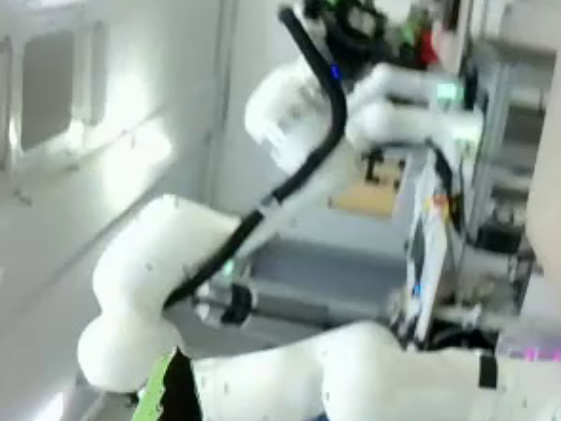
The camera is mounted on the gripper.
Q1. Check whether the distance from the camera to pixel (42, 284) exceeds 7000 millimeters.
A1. no

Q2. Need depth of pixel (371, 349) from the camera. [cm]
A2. 84.9 centimeters

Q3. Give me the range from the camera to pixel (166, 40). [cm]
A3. 454.5 centimeters

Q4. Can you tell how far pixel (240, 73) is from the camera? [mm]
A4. 5783 millimeters

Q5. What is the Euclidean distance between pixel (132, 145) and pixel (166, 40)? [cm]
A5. 82.0 centimeters

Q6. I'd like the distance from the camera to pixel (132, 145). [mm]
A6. 4232 millimeters

